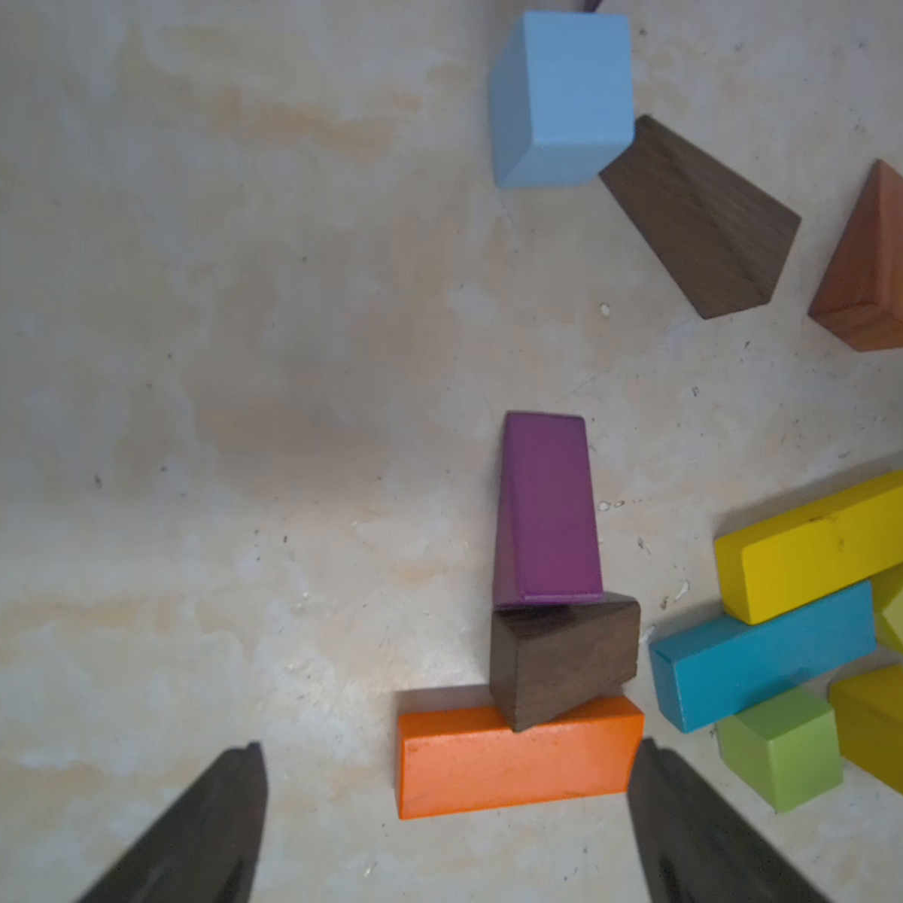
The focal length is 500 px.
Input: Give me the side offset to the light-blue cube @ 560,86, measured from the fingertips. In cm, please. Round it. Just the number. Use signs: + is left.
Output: -3
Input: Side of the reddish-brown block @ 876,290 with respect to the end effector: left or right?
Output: right
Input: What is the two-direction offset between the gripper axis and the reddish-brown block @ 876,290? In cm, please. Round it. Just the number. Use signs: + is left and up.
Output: (-15, 6)
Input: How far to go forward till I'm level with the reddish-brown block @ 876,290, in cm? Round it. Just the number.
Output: 11
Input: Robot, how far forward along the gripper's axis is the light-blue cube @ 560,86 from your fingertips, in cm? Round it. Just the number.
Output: 10
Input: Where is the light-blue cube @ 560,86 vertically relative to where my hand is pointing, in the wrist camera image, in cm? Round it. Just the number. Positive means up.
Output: 11
